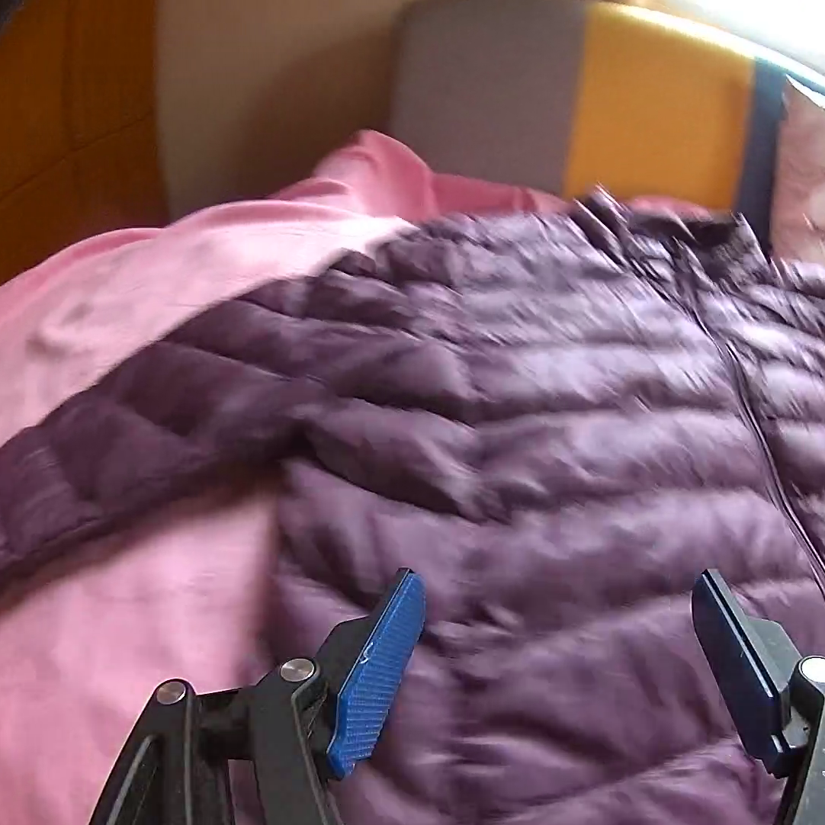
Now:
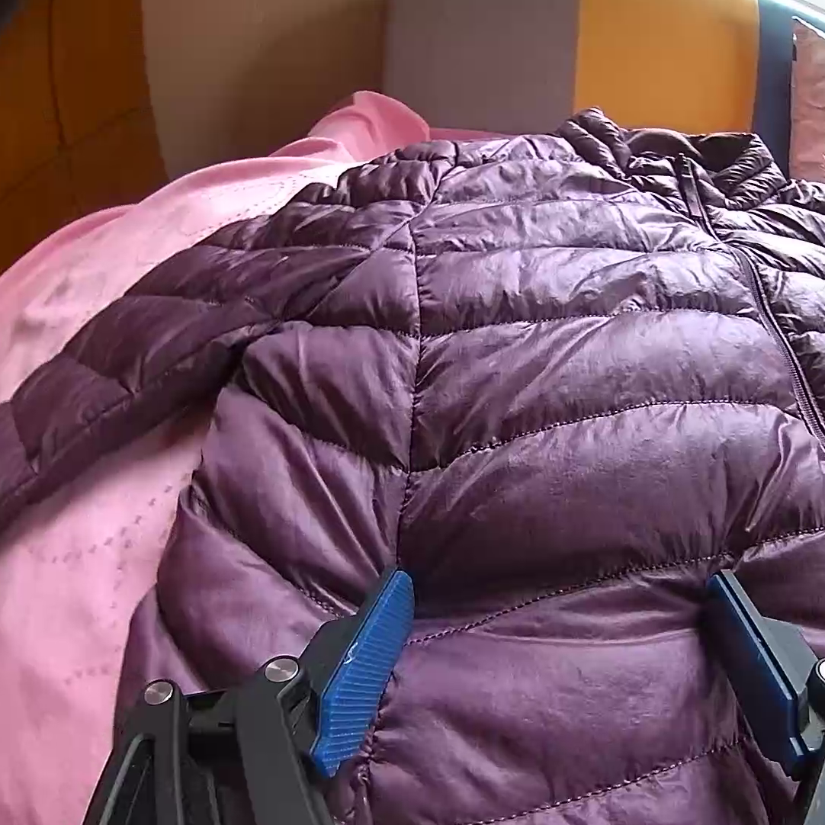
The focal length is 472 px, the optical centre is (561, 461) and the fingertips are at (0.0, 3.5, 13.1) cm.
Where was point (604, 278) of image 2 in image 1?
[617, 378]
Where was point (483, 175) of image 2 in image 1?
[506, 262]
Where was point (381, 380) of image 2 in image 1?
[444, 459]
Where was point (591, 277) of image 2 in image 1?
[607, 377]
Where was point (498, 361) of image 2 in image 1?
[538, 448]
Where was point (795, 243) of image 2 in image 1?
[772, 332]
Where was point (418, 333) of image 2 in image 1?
[470, 422]
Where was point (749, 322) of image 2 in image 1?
[732, 418]
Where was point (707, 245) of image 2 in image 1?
[698, 342]
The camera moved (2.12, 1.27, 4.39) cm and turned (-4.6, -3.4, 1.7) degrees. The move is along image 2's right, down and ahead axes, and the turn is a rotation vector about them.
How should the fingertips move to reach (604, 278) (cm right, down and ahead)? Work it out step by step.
Match in image 1: (617, 378)
Lens distortion: too large to triangulate
Depth by eye ≈ 17.1 cm
Right of the camera ≈ 1.6 cm
Down from the camera ≈ -7.0 cm
From the fingertips = (right, down, depth) − fingertips = (1.6, -7.0, 17.1) − (0.0, 3.5, 13.1) = (1.6, -10.5, 4.0) cm
Is that point where the fingertips would close? no
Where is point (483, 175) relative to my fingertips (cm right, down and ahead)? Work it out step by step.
Match in image 1: (506, 262)
Lens distortion: too large to triangulate
Depth by eye ≈ 22.7 cm
Right of the camera ≈ -4.4 cm
Down from the camera ≈ -16.1 cm
From the fingertips = (right, down, depth) − fingertips = (-4.4, -16.1, 22.7) − (0.0, 3.5, 13.1) = (-4.4, -19.6, 9.6) cm
Is that point where the fingertips would close? no
